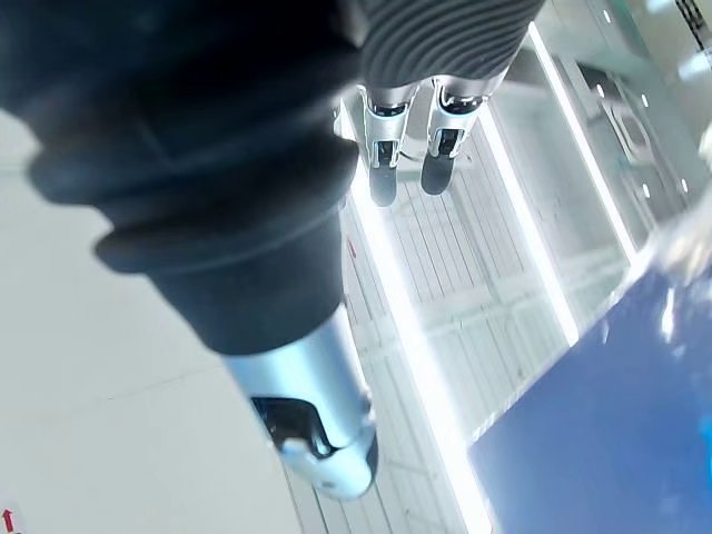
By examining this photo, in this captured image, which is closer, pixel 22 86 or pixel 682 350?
pixel 22 86

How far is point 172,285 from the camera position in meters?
0.062

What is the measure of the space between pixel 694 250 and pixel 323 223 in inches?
4.99

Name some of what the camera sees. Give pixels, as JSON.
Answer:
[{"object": "folder", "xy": [624, 412]}]

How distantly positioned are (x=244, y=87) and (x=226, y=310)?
39 mm

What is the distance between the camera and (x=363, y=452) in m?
0.088

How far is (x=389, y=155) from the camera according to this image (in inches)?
6.99

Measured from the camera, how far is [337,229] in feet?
0.232

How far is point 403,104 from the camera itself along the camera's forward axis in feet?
0.466

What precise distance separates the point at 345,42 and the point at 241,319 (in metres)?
0.053

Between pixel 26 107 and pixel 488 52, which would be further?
pixel 488 52

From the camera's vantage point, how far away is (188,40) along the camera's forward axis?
0.155ft

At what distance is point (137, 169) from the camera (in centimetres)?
5.2

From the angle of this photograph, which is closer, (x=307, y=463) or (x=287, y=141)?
(x=287, y=141)

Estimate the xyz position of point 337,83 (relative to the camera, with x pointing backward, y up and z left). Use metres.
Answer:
(-0.059, 0.034, 0.002)

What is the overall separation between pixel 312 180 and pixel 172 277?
3.1cm

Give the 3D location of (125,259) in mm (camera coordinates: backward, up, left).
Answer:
(-60, 4, 40)

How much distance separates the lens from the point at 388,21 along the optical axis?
77mm
